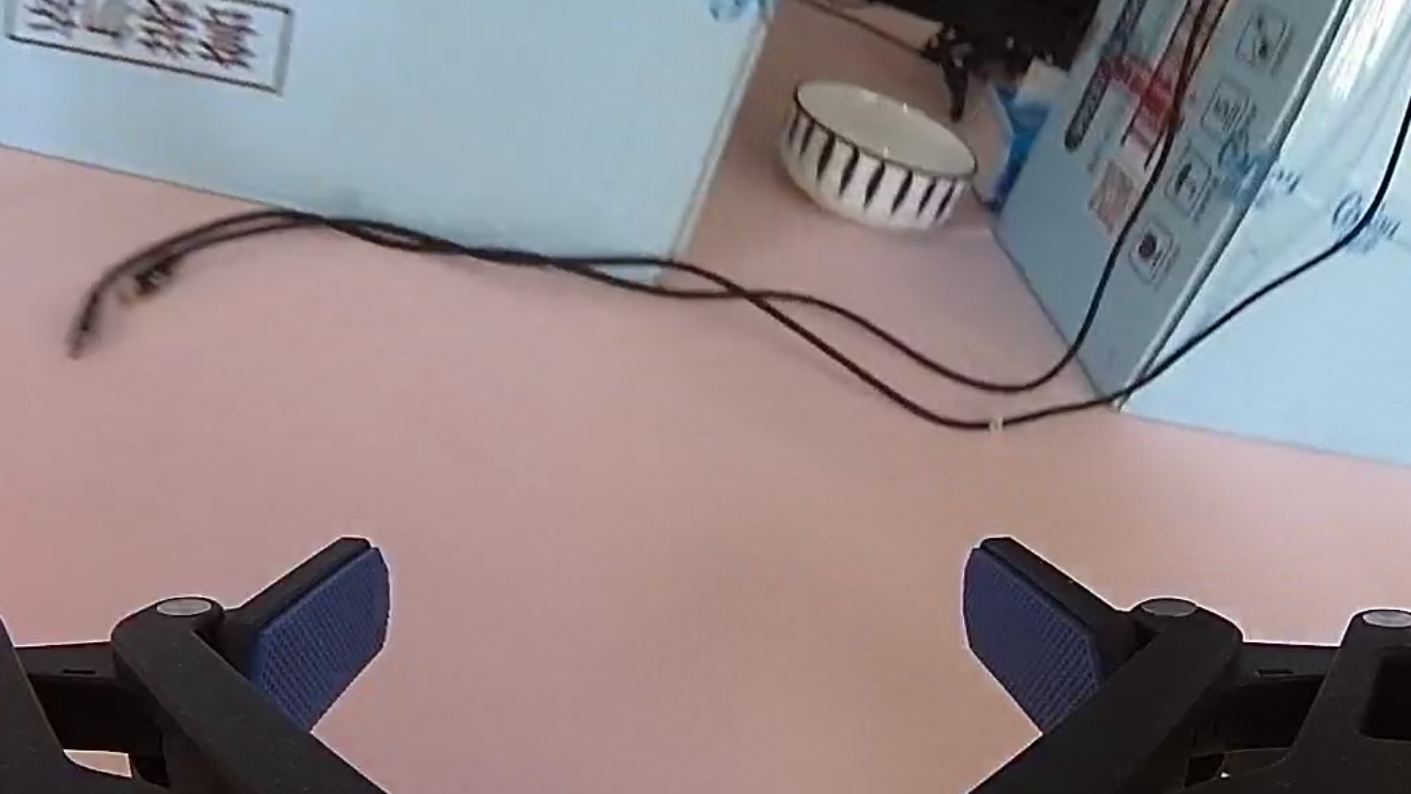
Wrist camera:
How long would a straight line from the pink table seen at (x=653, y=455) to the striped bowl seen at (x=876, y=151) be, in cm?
Roughly 26.3 cm.
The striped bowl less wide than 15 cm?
Yes.
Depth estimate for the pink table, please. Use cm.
Roughly 34.6 cm.
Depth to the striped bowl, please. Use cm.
Roughly 53.8 cm.
